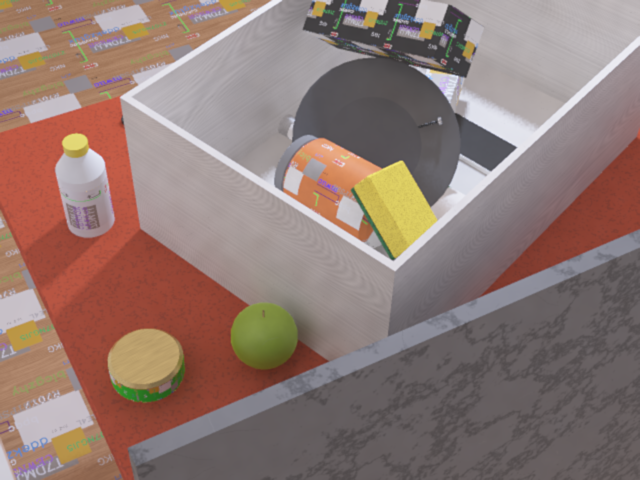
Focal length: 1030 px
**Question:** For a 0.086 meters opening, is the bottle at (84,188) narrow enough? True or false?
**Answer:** True.

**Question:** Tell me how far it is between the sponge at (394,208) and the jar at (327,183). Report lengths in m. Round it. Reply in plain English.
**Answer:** Just about 0.1 meters.

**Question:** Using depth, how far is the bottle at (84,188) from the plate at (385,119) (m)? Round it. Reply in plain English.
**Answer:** That's roughly 0.4 meters.

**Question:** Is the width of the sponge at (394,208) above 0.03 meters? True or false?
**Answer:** True.

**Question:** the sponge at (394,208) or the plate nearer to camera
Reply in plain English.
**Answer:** The sponge is closer to the camera.

